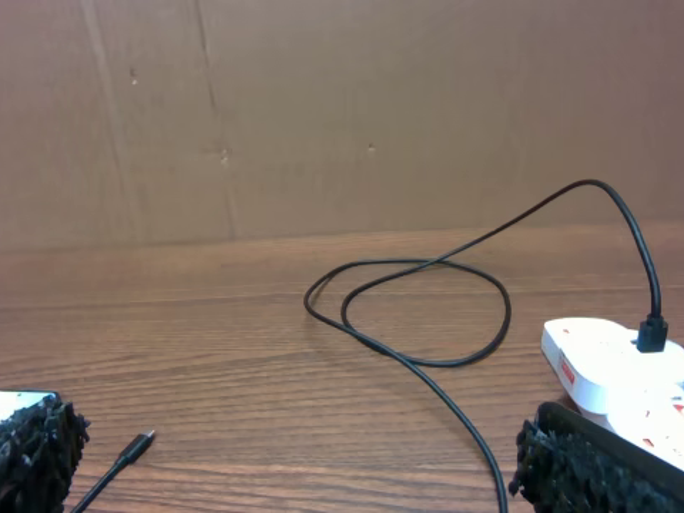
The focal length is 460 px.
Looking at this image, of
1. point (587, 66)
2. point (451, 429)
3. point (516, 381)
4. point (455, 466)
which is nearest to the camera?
point (455, 466)

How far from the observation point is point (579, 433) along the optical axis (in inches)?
3.27

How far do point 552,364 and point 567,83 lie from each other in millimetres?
356

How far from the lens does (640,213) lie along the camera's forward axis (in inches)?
24.24

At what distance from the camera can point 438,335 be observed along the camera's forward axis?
0.42 m

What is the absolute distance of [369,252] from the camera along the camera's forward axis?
0.58 m

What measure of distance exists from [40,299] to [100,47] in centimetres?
31.6

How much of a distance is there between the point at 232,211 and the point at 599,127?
1.544ft

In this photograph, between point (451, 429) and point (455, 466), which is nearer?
point (455, 466)

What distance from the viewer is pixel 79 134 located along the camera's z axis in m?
0.59

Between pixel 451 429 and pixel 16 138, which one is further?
pixel 16 138

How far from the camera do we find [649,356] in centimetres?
29.3

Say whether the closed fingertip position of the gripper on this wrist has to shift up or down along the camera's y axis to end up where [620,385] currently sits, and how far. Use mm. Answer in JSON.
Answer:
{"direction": "down", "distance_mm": 42}

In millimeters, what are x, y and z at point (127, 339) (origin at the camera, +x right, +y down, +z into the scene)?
(-212, 82, 440)

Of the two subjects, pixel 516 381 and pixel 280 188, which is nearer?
pixel 516 381

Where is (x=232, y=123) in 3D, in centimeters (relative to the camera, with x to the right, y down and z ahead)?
(-14.0, -17.0, 58.1)

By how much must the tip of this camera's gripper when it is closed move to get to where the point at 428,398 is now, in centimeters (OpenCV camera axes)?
(7.1, 7.2, 25.8)

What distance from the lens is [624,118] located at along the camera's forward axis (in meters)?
0.57

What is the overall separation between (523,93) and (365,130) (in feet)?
0.62

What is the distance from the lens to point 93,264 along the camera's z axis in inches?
23.76

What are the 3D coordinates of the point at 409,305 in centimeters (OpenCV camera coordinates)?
(6.6, 4.9, 46.7)

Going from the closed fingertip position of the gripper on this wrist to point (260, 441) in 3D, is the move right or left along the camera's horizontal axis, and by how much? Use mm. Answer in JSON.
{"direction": "left", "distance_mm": 51}

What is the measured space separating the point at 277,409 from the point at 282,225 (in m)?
0.33

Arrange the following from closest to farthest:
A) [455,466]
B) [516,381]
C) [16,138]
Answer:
[455,466]
[516,381]
[16,138]

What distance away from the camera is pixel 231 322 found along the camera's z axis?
458 millimetres

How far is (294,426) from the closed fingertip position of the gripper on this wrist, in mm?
256

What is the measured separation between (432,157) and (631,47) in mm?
242
